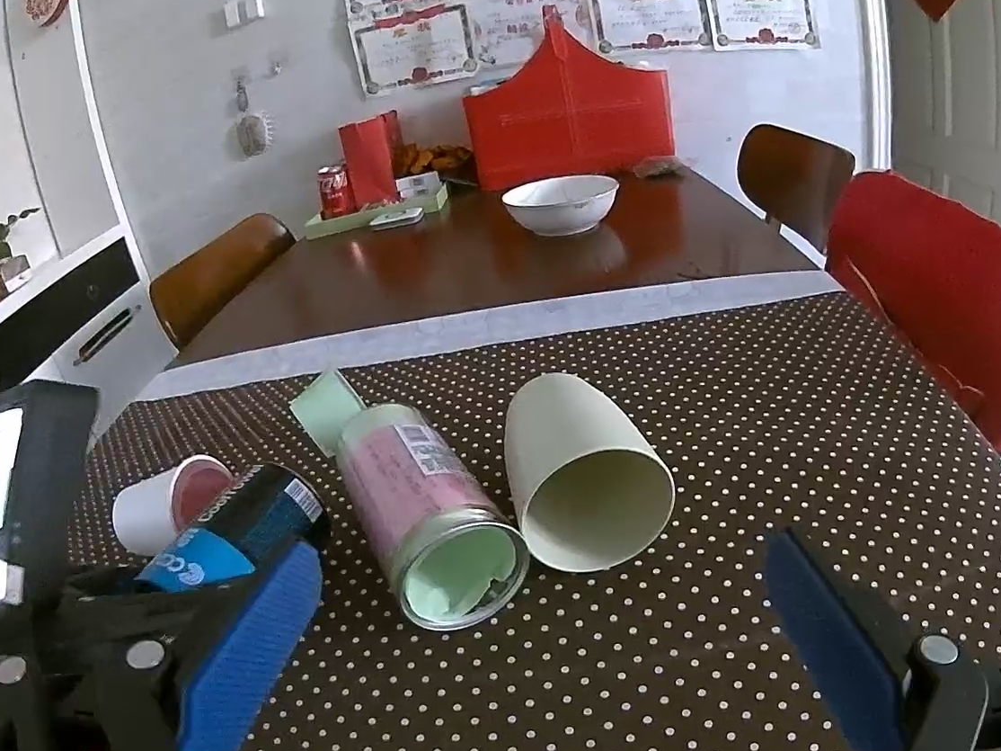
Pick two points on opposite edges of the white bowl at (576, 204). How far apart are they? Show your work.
True size ≈ 14.6 cm
Opposite edges: (510, 214), (614, 199)
Apparent size = √((614 − 510)² + (214 − 199)²) = 105 px
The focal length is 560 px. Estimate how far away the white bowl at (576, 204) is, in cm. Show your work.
Depth = focal length × true size ÷ apparent size = 560 × 14.6 ÷ 105 = 77.9 cm
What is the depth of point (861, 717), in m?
0.064
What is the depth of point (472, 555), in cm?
25.9
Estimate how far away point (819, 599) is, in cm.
8.4
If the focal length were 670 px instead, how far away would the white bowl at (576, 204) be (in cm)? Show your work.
Depth = focal length × true size ÷ apparent size = 670 × 14.6 ÷ 105 = 93.2 cm
